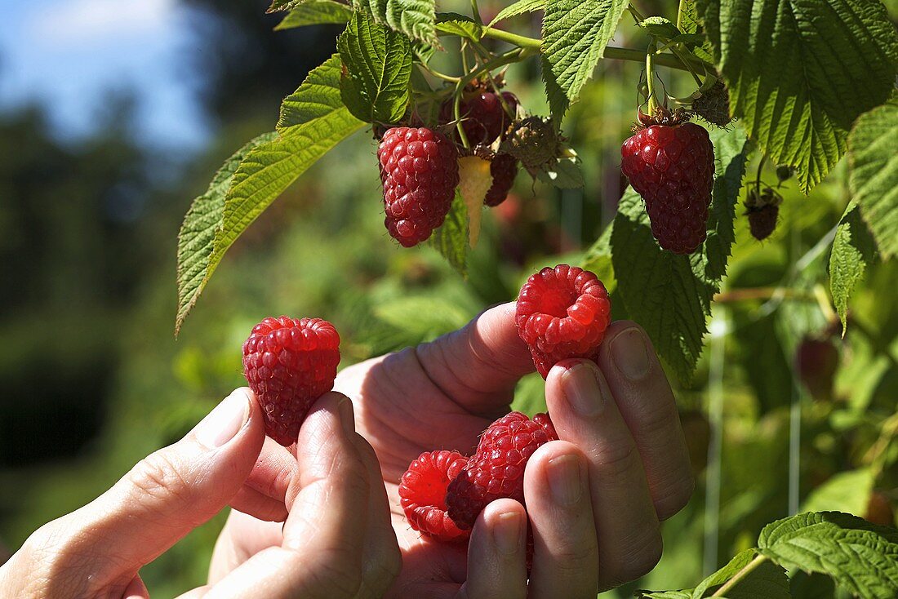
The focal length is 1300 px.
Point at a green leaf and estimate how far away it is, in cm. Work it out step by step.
Location: (673, 275)
Edges: (652, 341), (722, 131)
Size in pixels = √((722 − 652)² + (341 − 131)²) = 221 px
Real size ≈ 4.6 cm
Distance from the camera = focal length × real size ÷ size in pixels = 1300 × 4.6 ÷ 221 = 27.1 cm
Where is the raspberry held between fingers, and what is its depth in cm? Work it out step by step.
Location: (290, 370)
Edges: (276, 440), (300, 319)
Size in pixels = √((300 − 276)² + (440 − 319)²) = 123 px
Real size ≈ 2.5 cm
Distance from the camera = focal length × real size ÷ size in pixels = 1300 × 2.5 ÷ 123 = 26.4 cm
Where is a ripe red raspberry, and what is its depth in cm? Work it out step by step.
Location: (671, 178)
Edges: (658, 113), (687, 253)
Size in pixels = √((687 − 658)² + (253 − 113)²) = 143 px
Real size ≈ 2.7 cm
Distance from the camera = focal length × real size ÷ size in pixels = 1300 × 2.7 ÷ 143 = 24.5 cm
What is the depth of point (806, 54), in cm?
22.4
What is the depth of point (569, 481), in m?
0.25
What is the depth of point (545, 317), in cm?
25.4
